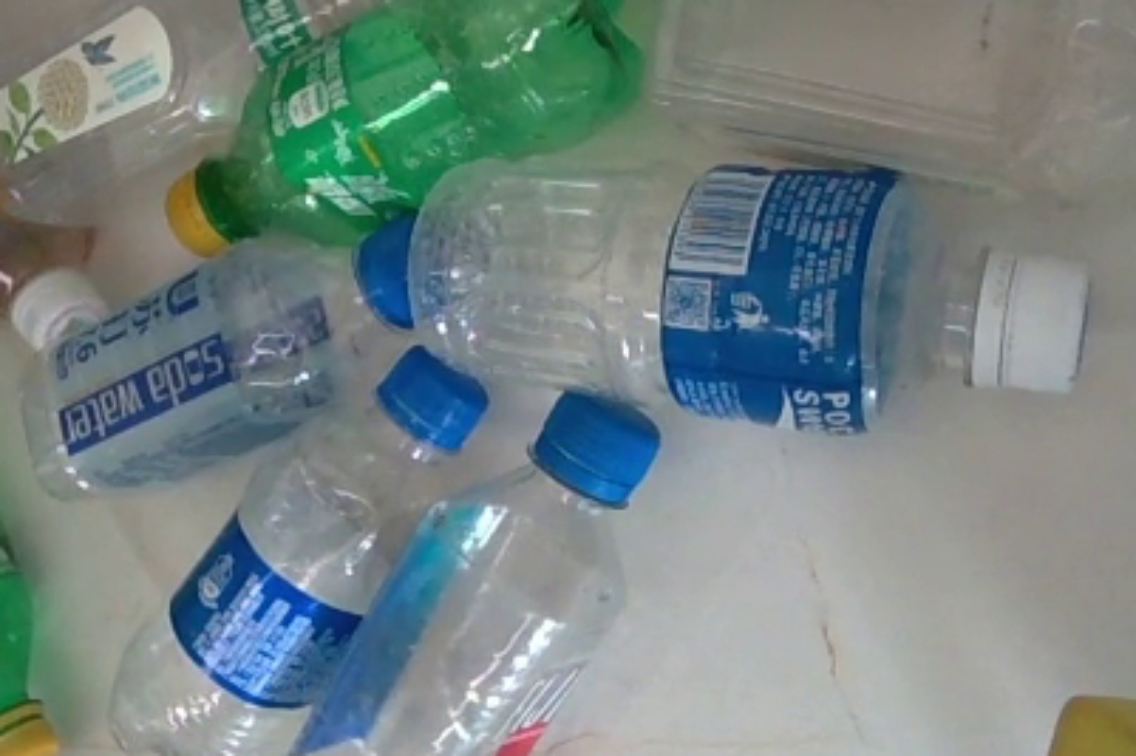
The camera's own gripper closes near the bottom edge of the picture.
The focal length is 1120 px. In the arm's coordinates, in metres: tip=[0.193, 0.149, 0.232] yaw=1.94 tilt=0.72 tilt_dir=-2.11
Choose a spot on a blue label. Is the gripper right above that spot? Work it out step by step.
Blue label: at (256, 632)
Going straight down, the gripper lands at: (928, 544)
Error right in the image ≈ -0.177 m
Error up in the image ≈ -0.030 m
Image right, in the arm's axes = (cos(yaw), sin(yaw)) = (cos(1.94), sin(1.94)) = (-0.361, 0.933)
Image up, in the arm's axes = (-sin(yaw), cos(yaw)) = (-0.933, -0.361)
Move = error right × image right + error up × image up = -0.177 × (-0.361, 0.933) + (-0.030) × (-0.933, -0.361) = (0.092, -0.154) m
New position = tip + move = (0.193, 0.149) + (0.092, -0.154) = (0.285, -0.005) m
Distance to move = √(0.092² + (-0.154)²) = 0.179 m
Lined up (within 0.02 m)? 0.179 ≥ 0.02, so no
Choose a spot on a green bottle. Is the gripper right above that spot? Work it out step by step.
Green bottle: at (505, 60)
Going straight down, the gripper lands at: (928, 544)
Error right in the image ≈ -0.094 m
Error up in the image ≈ 0.126 m
Image right, in the arm's axes = (cos(yaw), sin(yaw)) = (cos(1.94), sin(1.94)) = (-0.361, 0.933)
Image up, in the arm's axes = (-sin(yaw), cos(yaw)) = (-0.933, -0.361)
Move = error right × image right + error up × image up = -0.094 × (-0.361, 0.933) + 0.126 × (-0.933, -0.361) = (-0.084, -0.133) m
New position = tip + move = (0.193, 0.149) + (-0.084, -0.133) = (0.109, 0.016) m
Distance to move = √((-0.084)² + (-0.133)²) = 0.157 m
Lined up (within 0.02 m)? 0.157 ≥ 0.02, so no
